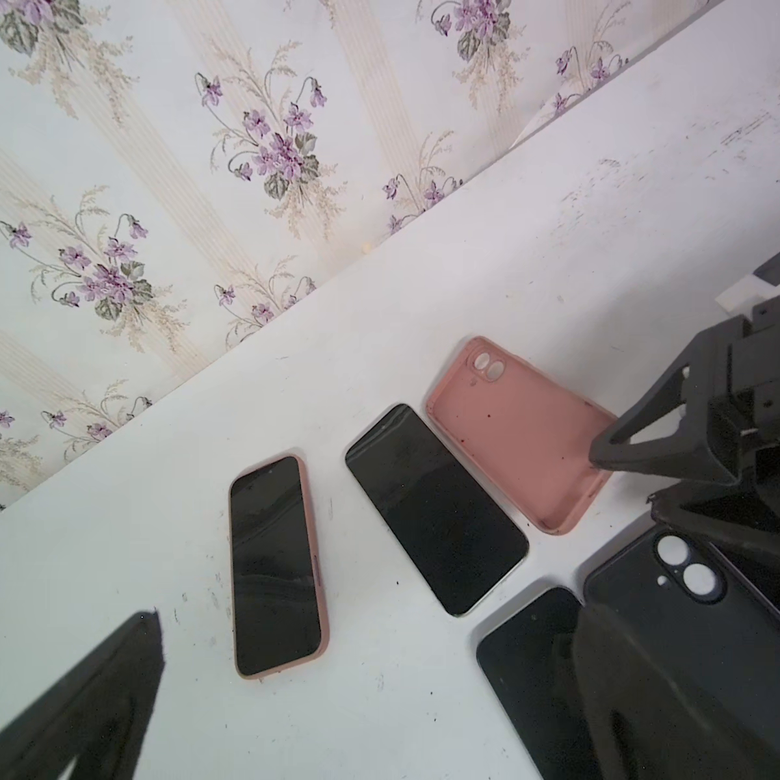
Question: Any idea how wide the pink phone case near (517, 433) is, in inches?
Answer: Around 3.4 in

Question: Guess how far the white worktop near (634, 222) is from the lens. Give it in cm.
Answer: Around 37.9 cm

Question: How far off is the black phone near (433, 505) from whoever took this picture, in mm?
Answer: Around 322 mm

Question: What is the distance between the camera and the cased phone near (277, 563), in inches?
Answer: Around 13.6 in

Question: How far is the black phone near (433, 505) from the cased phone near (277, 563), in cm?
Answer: Around 13.1 cm

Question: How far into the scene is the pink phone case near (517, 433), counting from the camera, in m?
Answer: Around 0.329 m

